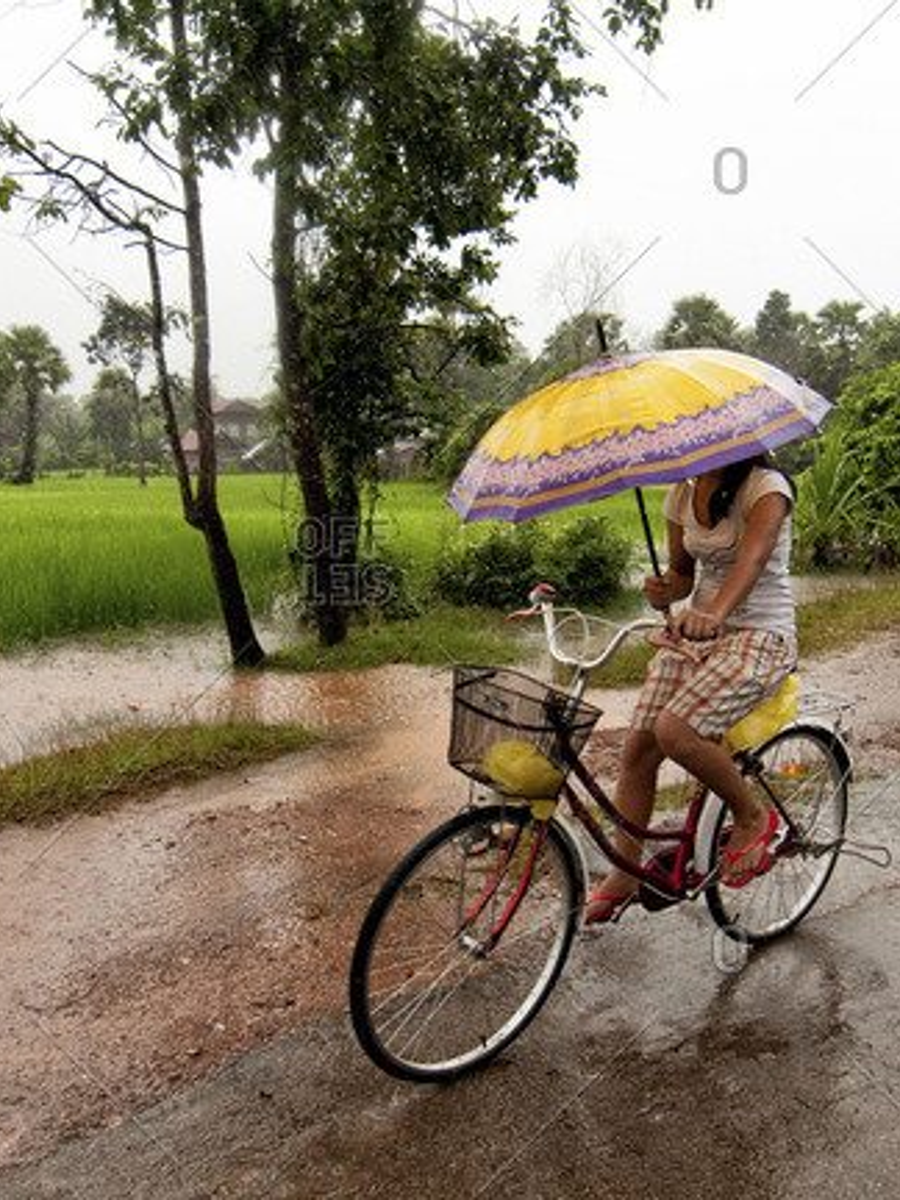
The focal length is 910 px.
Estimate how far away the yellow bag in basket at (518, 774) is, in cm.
228.9
